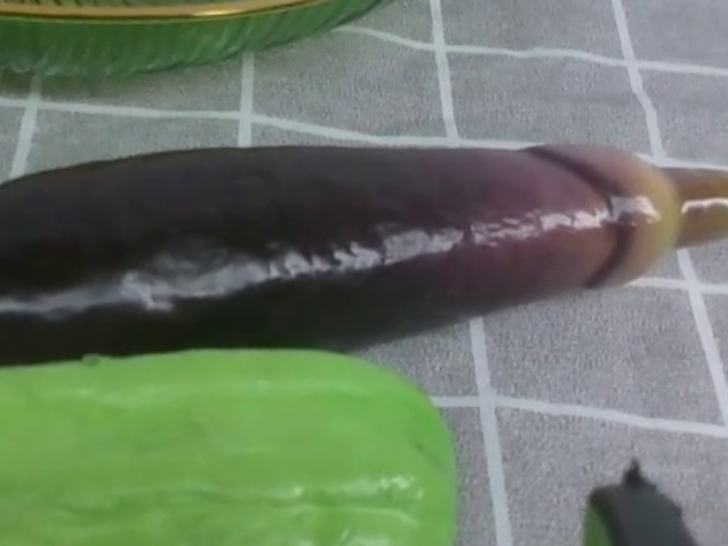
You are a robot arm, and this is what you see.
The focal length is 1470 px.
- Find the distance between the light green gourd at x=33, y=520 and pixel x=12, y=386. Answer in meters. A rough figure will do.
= 0.02
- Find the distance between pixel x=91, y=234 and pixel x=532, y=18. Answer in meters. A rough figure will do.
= 0.17
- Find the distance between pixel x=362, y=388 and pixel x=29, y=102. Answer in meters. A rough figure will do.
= 0.14
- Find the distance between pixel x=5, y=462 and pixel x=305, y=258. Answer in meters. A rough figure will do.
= 0.08
